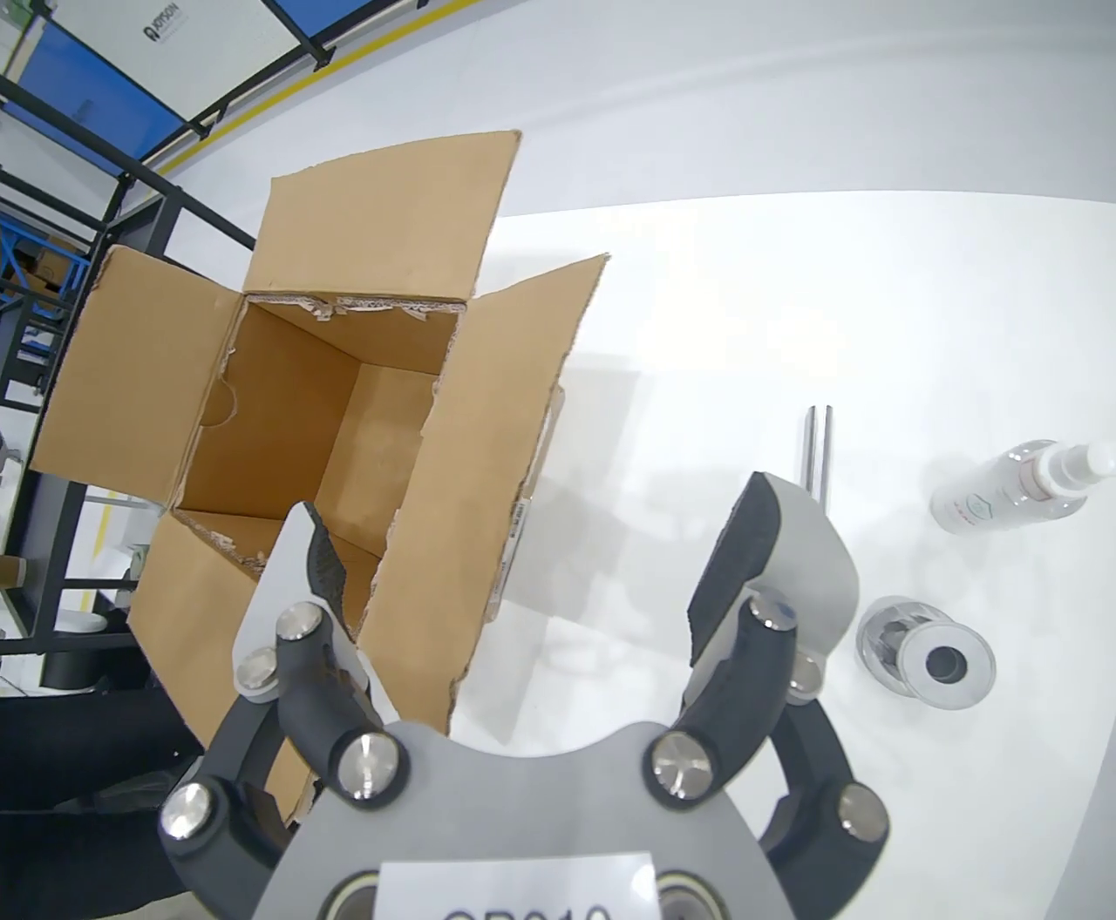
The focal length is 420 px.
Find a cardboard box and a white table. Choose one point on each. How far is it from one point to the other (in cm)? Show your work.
Cardboard box: pixel (384, 218), depth ≈ 31.8 cm
White table: pixel (785, 287), depth ≈ 34.0 cm
Gap in the image plane ≈ 32.7 cm
Depth gap = 34.0 - 31.8 = 2.2 cm
Distance = sqrt(gap in the image plane^2 + depth gap^2) = sqrt(32.7^2 + 2.2^2) = 32.8 cm
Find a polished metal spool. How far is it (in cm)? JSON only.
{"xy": [928, 662], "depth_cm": 21.3}
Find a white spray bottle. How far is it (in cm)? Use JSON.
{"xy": [1003, 491], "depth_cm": 19.1}
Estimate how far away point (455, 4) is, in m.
1.81
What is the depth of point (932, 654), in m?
0.21
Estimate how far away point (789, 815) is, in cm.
6.6
